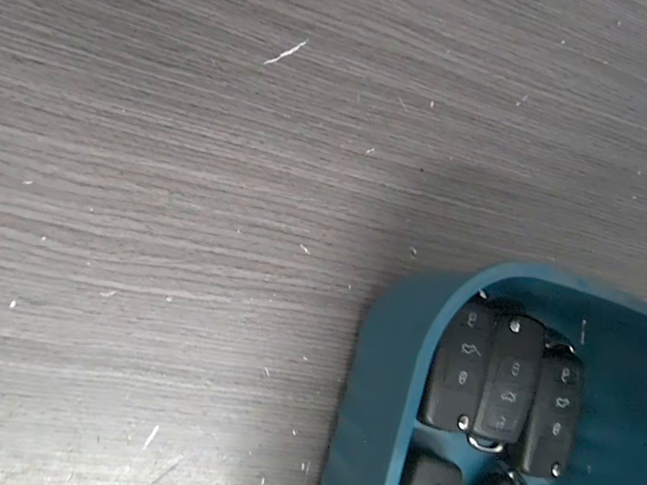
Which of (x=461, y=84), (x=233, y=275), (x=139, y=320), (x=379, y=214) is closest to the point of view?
(x=139, y=320)

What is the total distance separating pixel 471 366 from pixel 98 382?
17.6cm

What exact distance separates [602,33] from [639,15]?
0.106 ft

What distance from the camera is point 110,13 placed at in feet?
0.713

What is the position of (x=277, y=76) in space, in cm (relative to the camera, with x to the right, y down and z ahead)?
(-2.3, -7.2, 25.6)

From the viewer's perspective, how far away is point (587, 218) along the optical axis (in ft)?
1.168

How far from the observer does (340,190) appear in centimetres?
27.5

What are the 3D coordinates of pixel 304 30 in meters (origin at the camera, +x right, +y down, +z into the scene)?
(-0.011, -0.093, 0.261)

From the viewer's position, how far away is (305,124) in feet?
0.867

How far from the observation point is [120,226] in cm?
22.4

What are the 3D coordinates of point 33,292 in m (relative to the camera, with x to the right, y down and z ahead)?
(-0.118, 0.019, 0.207)

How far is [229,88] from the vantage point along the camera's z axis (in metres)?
0.245

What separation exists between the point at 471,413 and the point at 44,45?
251mm

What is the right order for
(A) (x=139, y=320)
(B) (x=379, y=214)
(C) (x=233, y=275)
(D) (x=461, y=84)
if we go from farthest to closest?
(D) (x=461, y=84)
(B) (x=379, y=214)
(C) (x=233, y=275)
(A) (x=139, y=320)

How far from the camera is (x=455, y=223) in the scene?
310 mm

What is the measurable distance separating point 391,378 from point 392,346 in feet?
0.045

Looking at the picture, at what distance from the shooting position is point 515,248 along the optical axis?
330 millimetres

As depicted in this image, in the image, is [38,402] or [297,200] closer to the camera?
[38,402]

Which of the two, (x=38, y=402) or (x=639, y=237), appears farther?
(x=639, y=237)

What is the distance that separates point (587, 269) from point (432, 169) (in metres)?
0.122

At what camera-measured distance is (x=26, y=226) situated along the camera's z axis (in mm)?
205

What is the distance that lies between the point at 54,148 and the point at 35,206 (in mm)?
24

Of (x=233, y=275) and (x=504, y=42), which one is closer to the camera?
(x=233, y=275)
